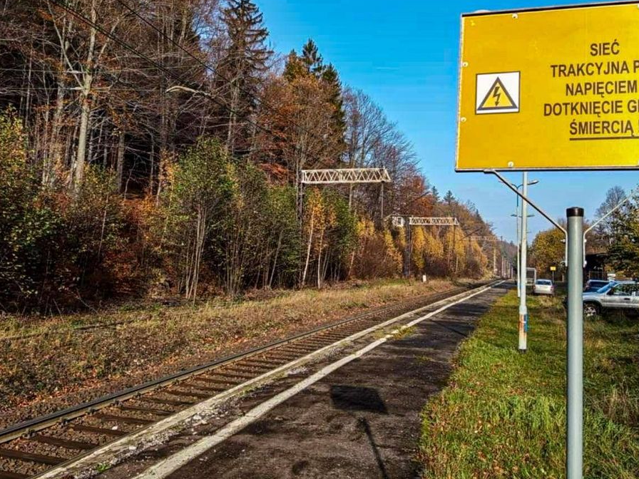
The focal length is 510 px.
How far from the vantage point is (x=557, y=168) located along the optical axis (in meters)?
2.64

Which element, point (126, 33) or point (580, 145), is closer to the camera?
point (580, 145)

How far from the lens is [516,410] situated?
22.7 feet

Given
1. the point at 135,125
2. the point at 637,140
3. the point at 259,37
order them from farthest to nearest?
the point at 259,37, the point at 135,125, the point at 637,140

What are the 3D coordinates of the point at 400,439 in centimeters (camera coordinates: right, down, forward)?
(102, 250, 638)

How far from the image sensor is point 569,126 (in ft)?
8.75

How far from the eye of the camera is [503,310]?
2640cm

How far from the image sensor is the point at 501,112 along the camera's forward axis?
284 centimetres

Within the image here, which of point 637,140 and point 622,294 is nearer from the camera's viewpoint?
point 637,140

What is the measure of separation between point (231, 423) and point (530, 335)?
43.5ft

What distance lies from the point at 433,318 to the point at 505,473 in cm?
1680

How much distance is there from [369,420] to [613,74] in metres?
5.72

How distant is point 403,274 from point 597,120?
200 feet

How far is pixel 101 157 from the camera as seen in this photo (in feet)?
120

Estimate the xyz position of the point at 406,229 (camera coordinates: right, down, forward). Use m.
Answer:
(10.10, -1.22, 57.70)

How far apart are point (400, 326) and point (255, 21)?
36609mm

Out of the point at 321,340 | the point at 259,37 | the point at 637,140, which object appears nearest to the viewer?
the point at 637,140

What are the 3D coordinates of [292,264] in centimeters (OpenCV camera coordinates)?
(-173, 156, 3283)

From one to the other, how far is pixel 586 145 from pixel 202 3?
34.1 m

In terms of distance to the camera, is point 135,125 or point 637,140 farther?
point 135,125

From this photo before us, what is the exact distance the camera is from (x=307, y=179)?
3875cm

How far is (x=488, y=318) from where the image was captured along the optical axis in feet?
71.1

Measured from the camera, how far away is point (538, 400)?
7.34 metres
